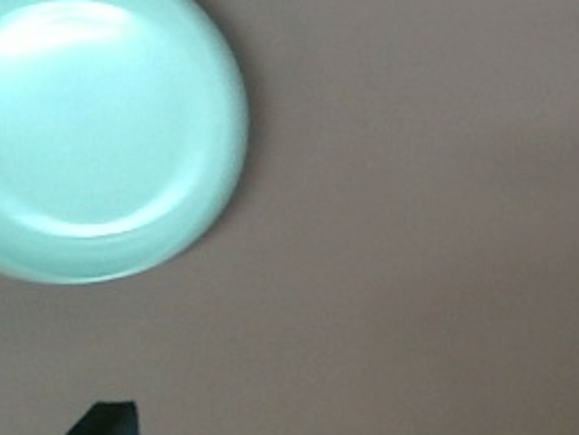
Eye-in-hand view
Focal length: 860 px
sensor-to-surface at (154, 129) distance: 547 mm
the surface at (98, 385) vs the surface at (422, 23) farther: the surface at (98, 385)
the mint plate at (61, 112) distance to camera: 550 mm
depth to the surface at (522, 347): 575 mm
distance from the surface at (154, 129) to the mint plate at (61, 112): 56 mm
